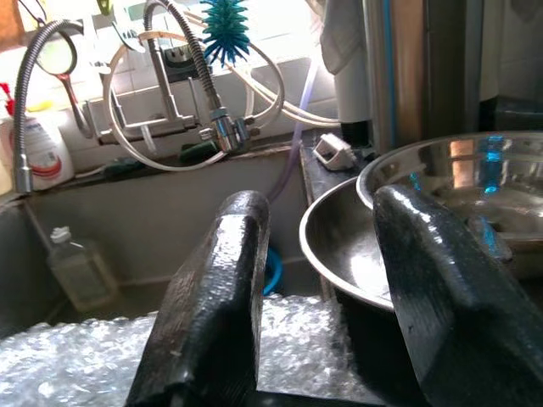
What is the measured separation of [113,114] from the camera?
55.0 centimetres

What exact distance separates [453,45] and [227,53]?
0.230m

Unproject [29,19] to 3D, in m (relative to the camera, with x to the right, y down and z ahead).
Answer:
(-0.398, -0.299, 0.561)

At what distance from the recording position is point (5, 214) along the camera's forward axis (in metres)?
0.573

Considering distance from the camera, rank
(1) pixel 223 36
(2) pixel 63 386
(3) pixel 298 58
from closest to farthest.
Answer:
(2) pixel 63 386 < (1) pixel 223 36 < (3) pixel 298 58

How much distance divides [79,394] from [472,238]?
0.565 ft

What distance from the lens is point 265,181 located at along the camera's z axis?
0.564 metres

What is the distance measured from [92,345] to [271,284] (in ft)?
1.089

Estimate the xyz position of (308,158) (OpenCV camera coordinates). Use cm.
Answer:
(5.0, -5.2, 43.6)

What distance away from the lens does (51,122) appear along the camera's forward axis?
0.604m

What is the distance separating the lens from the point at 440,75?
0.306m

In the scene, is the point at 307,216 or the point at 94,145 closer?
the point at 307,216

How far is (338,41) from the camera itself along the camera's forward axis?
0.392 metres

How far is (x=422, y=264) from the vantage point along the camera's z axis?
0.219ft

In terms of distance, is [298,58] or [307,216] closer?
[307,216]

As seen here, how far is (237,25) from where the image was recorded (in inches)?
14.67

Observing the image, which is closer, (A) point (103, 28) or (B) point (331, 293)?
(B) point (331, 293)

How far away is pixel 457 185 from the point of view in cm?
22.5

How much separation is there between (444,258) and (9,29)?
0.738 meters

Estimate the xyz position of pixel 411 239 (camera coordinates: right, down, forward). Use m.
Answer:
(0.030, 0.008, 0.072)

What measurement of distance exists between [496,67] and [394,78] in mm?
151

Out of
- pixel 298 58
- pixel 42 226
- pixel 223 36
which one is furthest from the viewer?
pixel 42 226

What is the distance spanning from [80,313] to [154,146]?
0.344 metres
